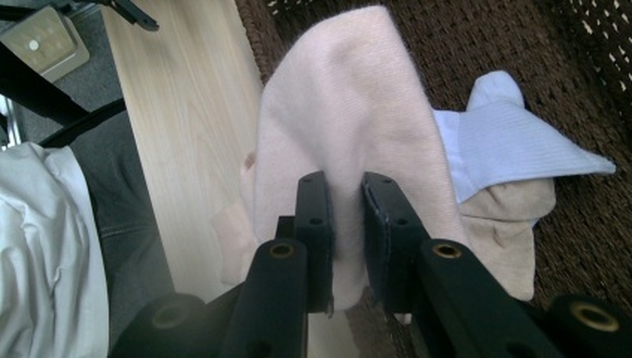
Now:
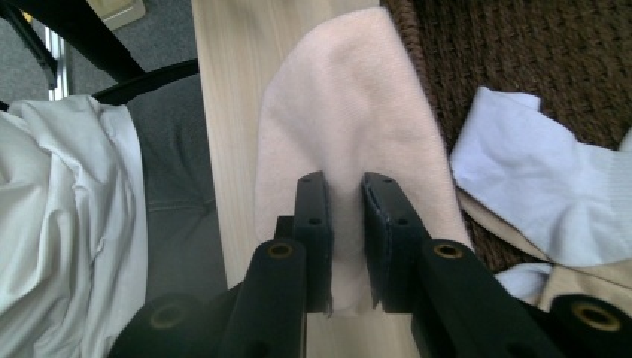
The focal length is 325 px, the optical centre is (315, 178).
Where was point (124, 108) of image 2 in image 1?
[67, 148]
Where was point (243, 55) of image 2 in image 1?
[161, 84]
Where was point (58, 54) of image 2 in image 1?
[7, 109]
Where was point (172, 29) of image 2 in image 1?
hidden
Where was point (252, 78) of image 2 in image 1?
[172, 102]
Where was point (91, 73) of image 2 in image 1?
[44, 124]
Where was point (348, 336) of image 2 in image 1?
hidden
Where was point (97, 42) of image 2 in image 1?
[34, 92]
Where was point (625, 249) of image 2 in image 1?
[471, 187]
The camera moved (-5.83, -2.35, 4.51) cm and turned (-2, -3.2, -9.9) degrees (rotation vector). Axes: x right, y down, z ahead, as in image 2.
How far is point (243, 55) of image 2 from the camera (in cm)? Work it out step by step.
Same point in image 1: (161, 84)
Lens distortion: small
Corrected for the turn = (161, 84) rotated by (2, 3.2, 9.9) degrees = (200, 51)
Shift in x = 200 - 243 = -43 px
Pixels from centre = 200 - 315 = -115 px
Depth = (focal length · move right - pixels from centre · move ahead) / shift = (325 · (-5.83) - (-115) · 4.51) / (-43) = (-1894.75 - (-518.65)) / (-43) = -1376.1 / (-43) = 32.0 cm
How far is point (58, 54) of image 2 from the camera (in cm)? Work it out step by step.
Same point in image 1: (7, 109)
Lens distortion: small
Corrected for the turn = (7, 109) rotated by (2, 3.2, 9.9) degrees = (53, 52)
Shift in x = 53 - 58 = -5 px, too small to triangulate
Estimated depth ≈ 128.8 cm
